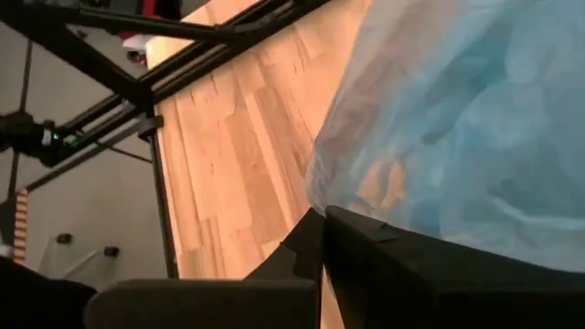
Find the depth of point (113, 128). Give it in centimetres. It's about 54.8 cm away.
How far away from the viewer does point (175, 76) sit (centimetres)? Close to 53.2 cm.
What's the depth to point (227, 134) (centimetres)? 46.6 cm from the camera.
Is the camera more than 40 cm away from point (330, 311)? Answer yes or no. no
